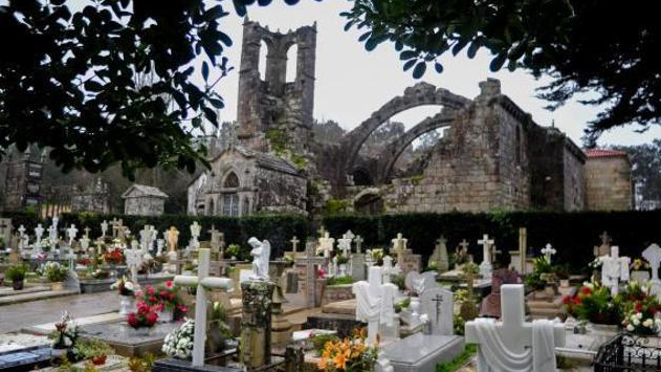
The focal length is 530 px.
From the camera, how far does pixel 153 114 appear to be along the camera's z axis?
3.25m

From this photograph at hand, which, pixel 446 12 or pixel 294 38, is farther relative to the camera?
pixel 294 38

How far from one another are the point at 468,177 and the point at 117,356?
20.0 metres

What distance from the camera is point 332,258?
22210 mm

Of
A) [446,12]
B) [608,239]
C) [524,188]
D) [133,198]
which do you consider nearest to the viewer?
[446,12]

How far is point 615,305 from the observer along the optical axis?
32.7 feet

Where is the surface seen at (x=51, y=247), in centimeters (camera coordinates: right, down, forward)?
(-1204, 267, 2254)

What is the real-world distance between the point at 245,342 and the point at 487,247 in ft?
46.3

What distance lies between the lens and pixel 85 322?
411 inches

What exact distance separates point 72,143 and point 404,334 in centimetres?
788

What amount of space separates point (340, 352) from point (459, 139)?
67.2 feet

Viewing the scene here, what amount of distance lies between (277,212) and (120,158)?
27.0m

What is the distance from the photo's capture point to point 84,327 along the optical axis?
31.1 ft

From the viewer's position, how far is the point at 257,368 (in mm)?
6480

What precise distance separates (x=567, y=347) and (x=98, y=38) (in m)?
8.07

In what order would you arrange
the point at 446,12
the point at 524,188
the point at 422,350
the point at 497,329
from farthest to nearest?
the point at 524,188
the point at 422,350
the point at 497,329
the point at 446,12

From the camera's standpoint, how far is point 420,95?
33198 mm

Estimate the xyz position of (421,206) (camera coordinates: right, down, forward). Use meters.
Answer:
(4.43, 1.03, 25.55)

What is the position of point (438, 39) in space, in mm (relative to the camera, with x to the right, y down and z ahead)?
(615, -835, 3026)

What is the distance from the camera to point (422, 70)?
3.33 m

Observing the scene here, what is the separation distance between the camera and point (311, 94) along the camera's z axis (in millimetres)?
38289

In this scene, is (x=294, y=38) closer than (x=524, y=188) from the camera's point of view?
No

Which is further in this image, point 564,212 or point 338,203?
point 338,203
